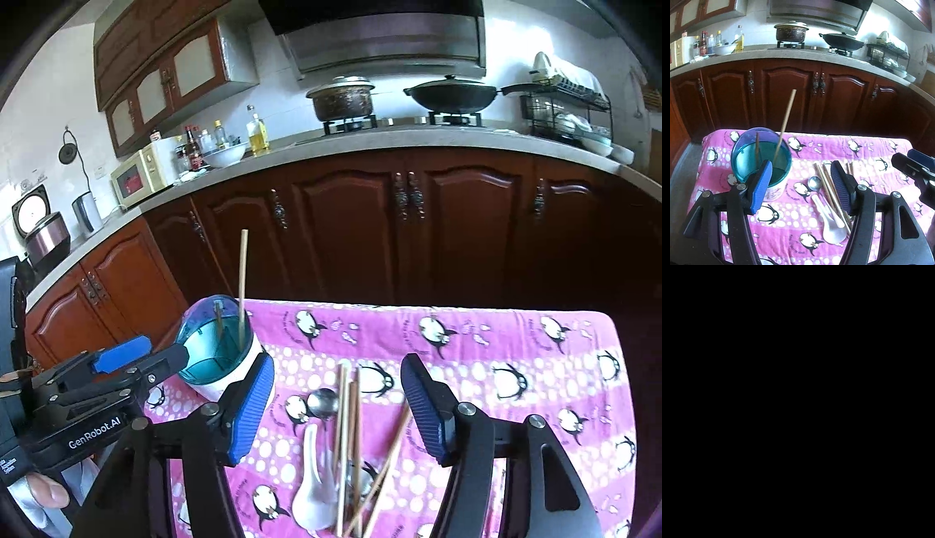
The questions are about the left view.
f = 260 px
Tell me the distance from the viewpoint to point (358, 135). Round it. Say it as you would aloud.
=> Fifty-nine centimetres.
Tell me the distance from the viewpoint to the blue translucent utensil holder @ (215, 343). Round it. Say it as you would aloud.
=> Thirty-three centimetres.
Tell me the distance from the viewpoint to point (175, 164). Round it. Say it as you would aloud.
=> One hundred eight centimetres.
